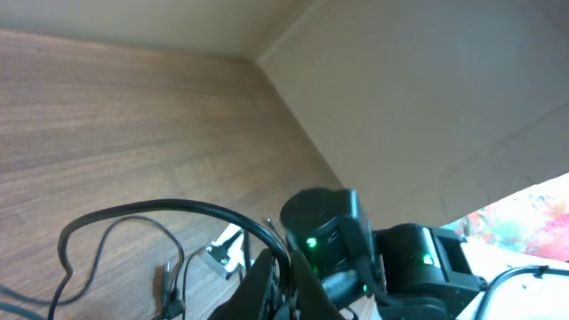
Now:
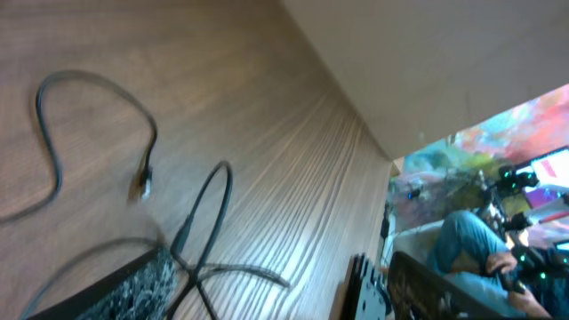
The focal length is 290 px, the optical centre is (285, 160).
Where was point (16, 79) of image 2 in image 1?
[156, 174]
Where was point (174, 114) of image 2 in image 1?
[227, 197]
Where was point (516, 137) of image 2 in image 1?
[531, 243]
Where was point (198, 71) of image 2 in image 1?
[243, 172]
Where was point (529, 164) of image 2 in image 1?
hidden
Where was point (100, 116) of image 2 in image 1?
[189, 195]
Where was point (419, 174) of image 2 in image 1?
hidden
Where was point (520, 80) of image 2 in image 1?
[478, 188]
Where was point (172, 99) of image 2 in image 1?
[226, 188]
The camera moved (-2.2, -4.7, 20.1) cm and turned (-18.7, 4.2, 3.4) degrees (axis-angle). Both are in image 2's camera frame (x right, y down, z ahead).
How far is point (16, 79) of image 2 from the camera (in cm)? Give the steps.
In image 1: (156, 174)
Lens distortion: small
Corrected for the turn = (156, 174) rotated by (18.7, -4.2, -3.4) degrees = (123, 85)
Shift in x = 123 - 16 = 107 px
Pixels from centre = 123 - 285 = -162 px
Depth = (focal length * move right - pixels from centre * move ahead) / shift = (290 * (-2.2) - (-162) * 20.1) / 107 = (-638 - (-3256.2)) / 107 = 2618.2 / 107 = 24.5 cm
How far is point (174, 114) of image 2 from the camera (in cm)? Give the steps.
In image 1: (227, 197)
Lens distortion: small
Corrected for the turn = (227, 197) rotated by (18.7, -4.2, -3.4) degrees = (203, 105)
Shift in x = 203 - 174 = 29 px
Pixels from centre = 203 - 285 = -82 px
Depth = (focal length * move right - pixels from centre * move ahead) / shift = (290 * (-2.2) - (-82) * 20.1) / 29 = (-638 - (-1648.2)) / 29 = 1010.2 / 29 = 34.8 cm
